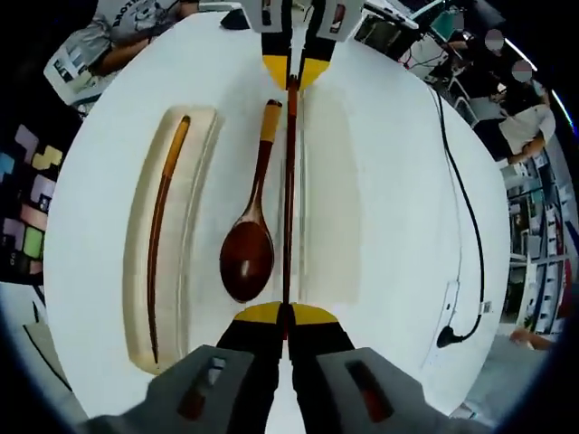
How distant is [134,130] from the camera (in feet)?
0.453

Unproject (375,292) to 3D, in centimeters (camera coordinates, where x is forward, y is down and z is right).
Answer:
(16.4, 7.6, 8.8)

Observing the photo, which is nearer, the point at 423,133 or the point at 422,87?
the point at 423,133

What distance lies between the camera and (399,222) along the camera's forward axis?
0.182 m

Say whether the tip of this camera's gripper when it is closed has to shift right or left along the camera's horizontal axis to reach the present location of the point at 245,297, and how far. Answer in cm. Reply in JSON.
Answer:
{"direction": "left", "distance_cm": 4.1}

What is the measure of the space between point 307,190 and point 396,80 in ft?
1.016

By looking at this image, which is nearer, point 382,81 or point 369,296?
point 369,296

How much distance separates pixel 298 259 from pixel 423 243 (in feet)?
0.528

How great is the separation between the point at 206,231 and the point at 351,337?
0.166 meters

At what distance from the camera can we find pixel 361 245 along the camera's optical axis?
0.168m

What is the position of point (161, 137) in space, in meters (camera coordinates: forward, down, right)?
(0.130, -0.069, -0.110)

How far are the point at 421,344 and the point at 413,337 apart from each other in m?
0.029

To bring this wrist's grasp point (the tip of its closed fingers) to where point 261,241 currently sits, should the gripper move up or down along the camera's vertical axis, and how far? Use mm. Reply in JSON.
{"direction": "up", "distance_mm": 37}

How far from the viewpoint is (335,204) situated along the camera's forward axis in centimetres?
16.8

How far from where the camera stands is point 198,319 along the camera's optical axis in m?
0.128

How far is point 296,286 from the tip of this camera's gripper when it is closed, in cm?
2.2

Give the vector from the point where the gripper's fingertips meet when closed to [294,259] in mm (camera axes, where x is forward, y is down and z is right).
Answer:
(25, -21, -6)

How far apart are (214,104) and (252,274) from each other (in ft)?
0.549

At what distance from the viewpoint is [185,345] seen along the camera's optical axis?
0.119 metres

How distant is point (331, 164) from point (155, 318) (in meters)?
0.216

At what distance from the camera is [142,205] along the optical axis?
126 mm

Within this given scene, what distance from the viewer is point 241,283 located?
0.124 metres

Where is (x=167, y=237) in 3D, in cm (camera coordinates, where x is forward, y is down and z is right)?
(13.2, 1.7, -9.7)

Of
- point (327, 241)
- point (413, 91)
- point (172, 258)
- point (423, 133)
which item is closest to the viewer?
point (172, 258)

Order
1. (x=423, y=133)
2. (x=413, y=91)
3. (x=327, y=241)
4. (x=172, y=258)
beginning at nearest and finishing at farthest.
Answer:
(x=172, y=258) < (x=327, y=241) < (x=423, y=133) < (x=413, y=91)

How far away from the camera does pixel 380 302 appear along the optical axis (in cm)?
16.3

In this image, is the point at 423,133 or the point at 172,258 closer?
the point at 172,258
